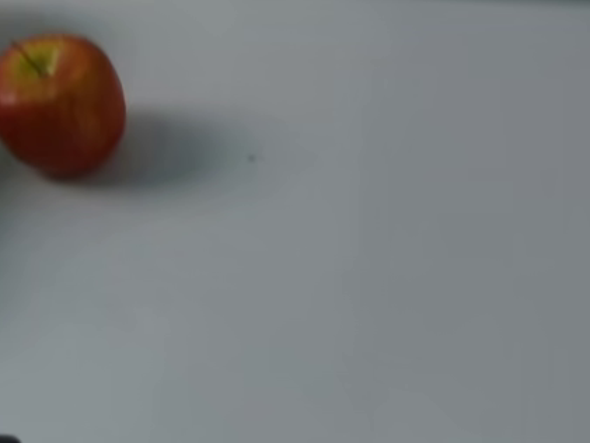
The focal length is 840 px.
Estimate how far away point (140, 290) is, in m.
0.477
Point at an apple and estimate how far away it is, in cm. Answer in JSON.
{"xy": [55, 105], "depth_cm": 48.6}
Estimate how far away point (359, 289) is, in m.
0.474
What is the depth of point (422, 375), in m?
0.436
